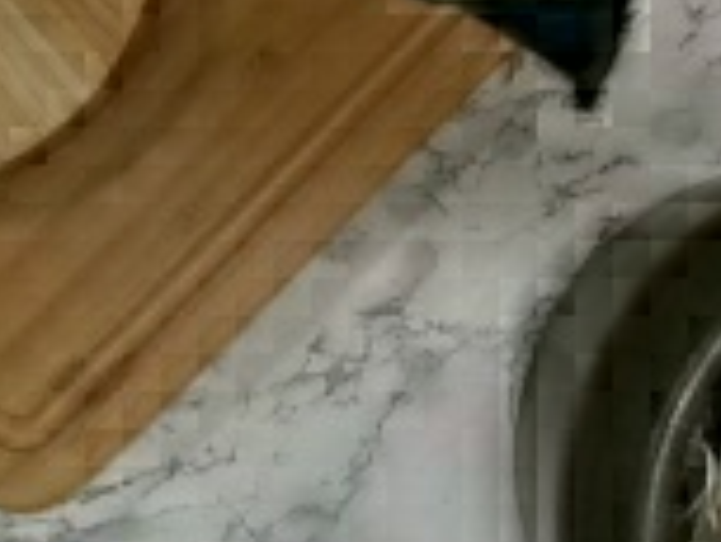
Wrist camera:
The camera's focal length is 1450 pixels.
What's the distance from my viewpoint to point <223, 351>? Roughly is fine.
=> ~0.41 meters
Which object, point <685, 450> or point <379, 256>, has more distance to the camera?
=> point <379, 256>
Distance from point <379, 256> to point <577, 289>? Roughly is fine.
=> ~0.06 meters
